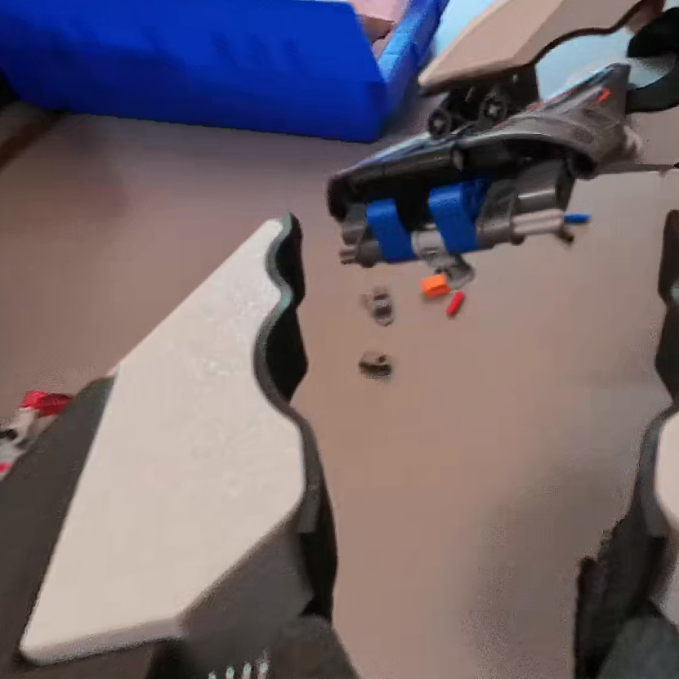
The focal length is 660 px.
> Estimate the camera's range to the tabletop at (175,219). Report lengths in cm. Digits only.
42.2
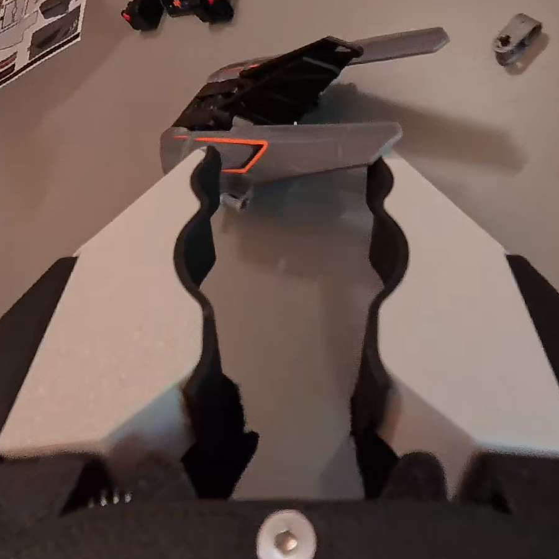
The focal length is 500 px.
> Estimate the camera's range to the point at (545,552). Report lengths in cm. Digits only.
5.4
